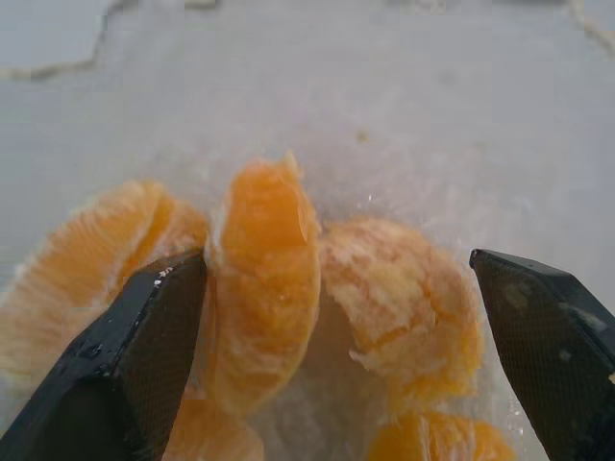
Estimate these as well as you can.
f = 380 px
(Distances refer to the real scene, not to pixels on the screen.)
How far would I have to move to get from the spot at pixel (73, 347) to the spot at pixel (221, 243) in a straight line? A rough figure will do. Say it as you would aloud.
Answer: Four centimetres.
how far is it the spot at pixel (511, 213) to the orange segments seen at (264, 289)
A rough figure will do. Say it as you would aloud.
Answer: Nine centimetres.
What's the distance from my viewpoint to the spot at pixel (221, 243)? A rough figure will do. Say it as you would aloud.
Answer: Nine centimetres.
